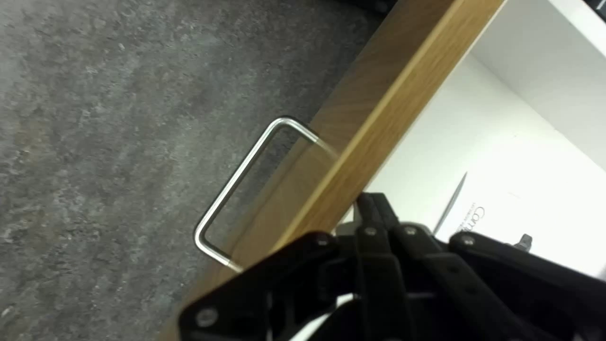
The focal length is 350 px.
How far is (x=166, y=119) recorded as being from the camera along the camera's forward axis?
37.01 inches

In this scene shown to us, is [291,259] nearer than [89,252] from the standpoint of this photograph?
Yes

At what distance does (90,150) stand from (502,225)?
97.8cm

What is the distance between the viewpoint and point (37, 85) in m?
0.891

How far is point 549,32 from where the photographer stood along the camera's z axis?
21.0 cm

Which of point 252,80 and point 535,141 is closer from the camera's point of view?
point 535,141

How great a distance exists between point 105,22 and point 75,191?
0.452 meters

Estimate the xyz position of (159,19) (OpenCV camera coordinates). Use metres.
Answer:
(-0.372, -0.392, 0.897)

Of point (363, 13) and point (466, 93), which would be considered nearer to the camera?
point (466, 93)

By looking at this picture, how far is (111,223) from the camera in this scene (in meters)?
0.973

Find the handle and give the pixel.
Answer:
(236, 179)

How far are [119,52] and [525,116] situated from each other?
3.068ft

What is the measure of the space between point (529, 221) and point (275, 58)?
0.776 metres

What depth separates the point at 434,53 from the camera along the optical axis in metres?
0.140

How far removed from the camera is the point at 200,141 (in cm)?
96.3

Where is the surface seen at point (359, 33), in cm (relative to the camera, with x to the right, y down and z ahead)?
(15.3, -37.9, 95.6)

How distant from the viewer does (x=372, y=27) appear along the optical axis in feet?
3.136

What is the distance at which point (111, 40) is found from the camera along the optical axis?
0.892 metres
